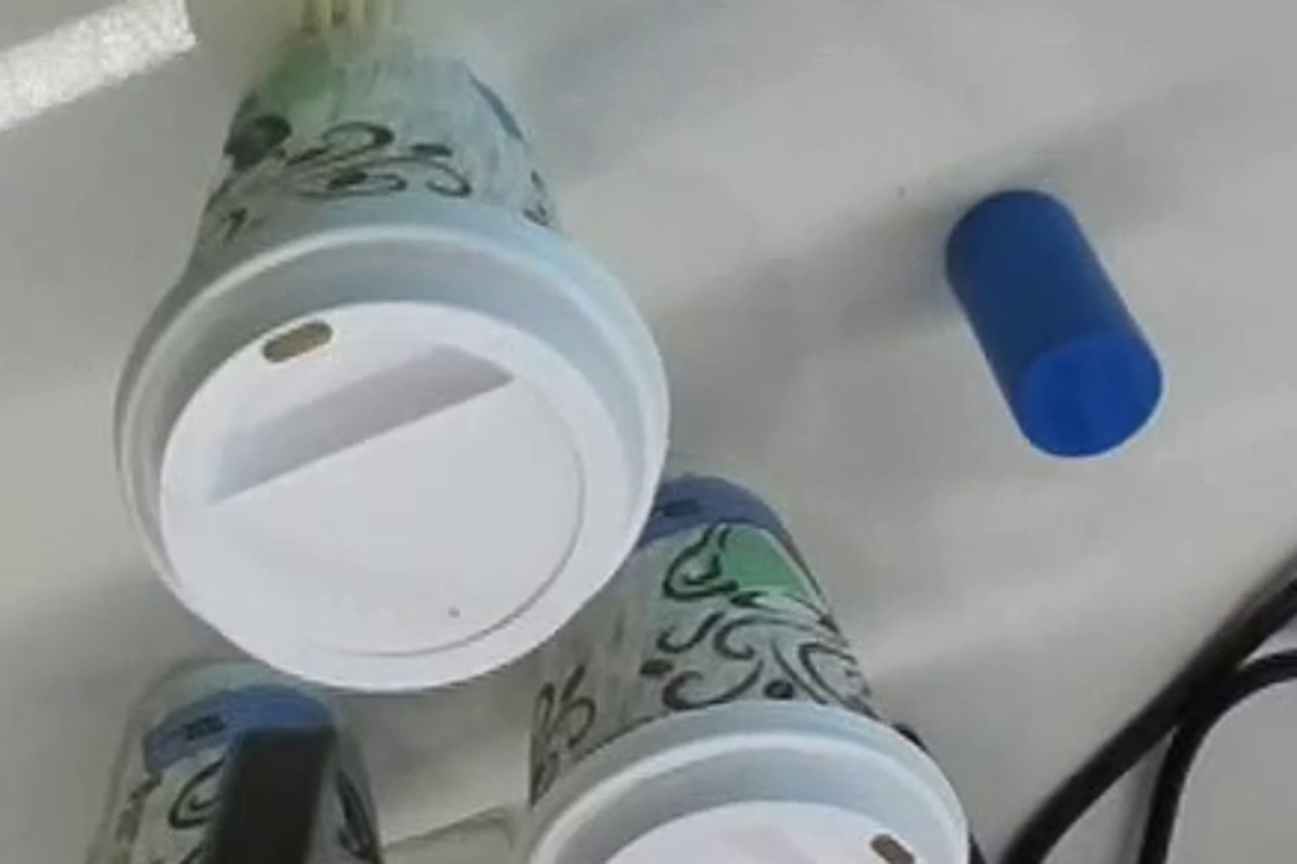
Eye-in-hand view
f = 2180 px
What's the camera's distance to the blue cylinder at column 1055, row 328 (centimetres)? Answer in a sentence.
The range from the camera to the blue cylinder at column 1055, row 328 is 43 centimetres.

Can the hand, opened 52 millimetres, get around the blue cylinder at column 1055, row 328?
yes

